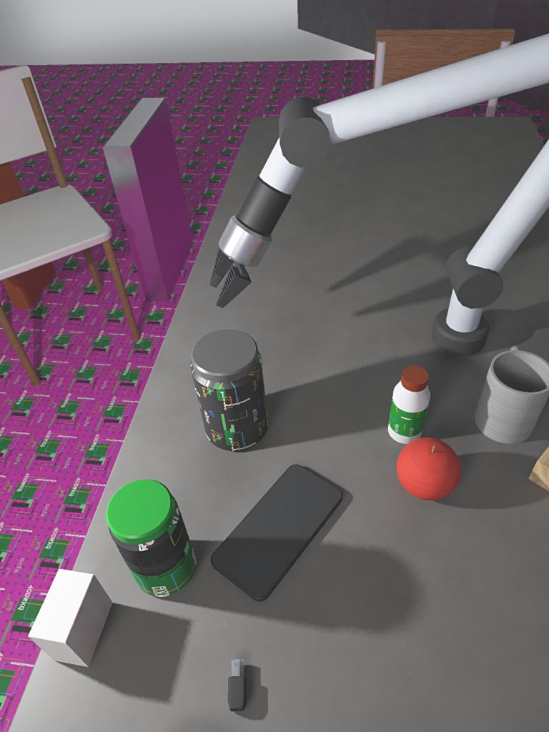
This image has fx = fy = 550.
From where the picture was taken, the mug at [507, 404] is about 640 mm away.
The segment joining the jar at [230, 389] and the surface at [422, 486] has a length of 236 mm.
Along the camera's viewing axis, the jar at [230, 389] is 610 mm out.
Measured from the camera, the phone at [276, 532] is 608 mm away.
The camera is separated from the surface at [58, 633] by 485 mm.
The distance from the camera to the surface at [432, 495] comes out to 602 mm.
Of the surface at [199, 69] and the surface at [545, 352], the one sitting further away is the surface at [199, 69].
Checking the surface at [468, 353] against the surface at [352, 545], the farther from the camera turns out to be the surface at [468, 353].
